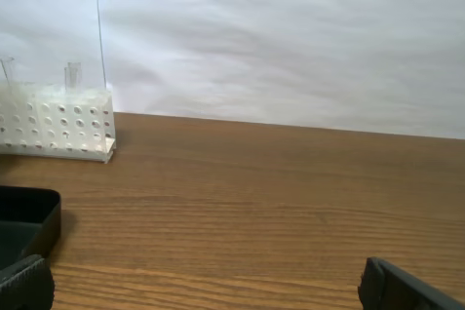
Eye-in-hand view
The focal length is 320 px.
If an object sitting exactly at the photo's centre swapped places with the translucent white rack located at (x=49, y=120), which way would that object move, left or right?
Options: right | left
left
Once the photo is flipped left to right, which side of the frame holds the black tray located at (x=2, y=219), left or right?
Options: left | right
right
